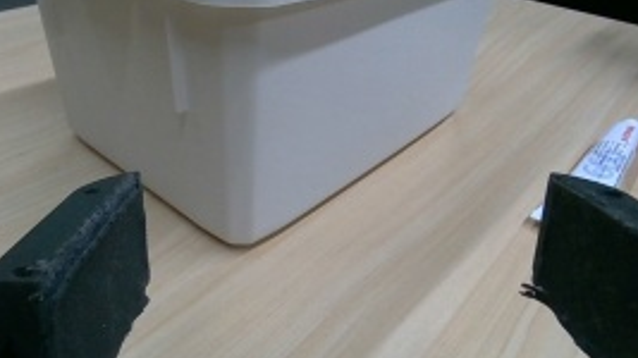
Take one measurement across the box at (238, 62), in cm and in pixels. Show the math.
Real span ≈ 25.5 cm
Edge pixels: (53, 62), (471, 62)
Span in the image = 471 − 53 = 418 px
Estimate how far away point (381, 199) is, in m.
0.283
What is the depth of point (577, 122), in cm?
36.7
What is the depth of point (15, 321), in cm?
6.4
